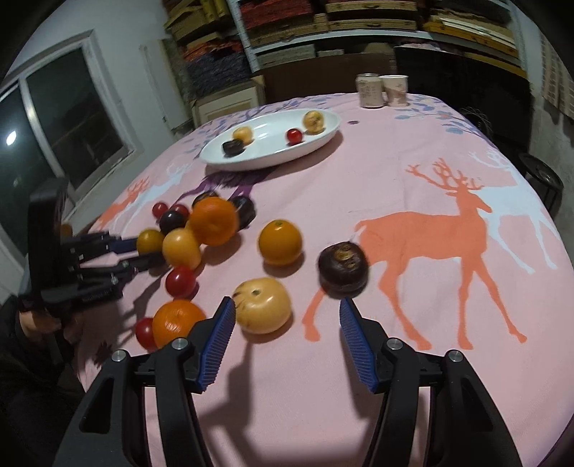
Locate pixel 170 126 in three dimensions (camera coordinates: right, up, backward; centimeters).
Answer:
(-91.6, 91.7, -135.3)

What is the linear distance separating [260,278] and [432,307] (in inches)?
4.92

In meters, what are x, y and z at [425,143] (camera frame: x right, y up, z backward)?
(0.216, 0.161, -0.274)

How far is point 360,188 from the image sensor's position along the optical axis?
0.771 feet

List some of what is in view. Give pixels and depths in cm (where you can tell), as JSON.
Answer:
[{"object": "black stool", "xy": [541, 179]}, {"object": "dark fruit", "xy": [342, 269], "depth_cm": 14.9}, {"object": "pale yellow fruit", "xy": [263, 305], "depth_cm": 13.5}]

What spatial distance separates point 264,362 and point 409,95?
0.760 metres

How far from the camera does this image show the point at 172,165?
0.465 metres

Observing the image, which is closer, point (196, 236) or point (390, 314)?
point (390, 314)

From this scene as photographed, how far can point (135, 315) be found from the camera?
7.35 inches

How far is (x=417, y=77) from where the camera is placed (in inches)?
31.65

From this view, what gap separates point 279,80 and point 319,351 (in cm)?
154.6

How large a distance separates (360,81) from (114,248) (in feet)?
1.932

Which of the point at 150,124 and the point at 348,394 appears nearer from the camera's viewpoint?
the point at 348,394

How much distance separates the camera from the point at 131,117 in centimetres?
104.0

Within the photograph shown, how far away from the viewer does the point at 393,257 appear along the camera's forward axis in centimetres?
16.5

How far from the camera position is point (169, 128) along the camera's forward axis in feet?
4.435

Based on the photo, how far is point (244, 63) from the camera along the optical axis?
117.9 centimetres

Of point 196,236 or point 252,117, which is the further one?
point 252,117
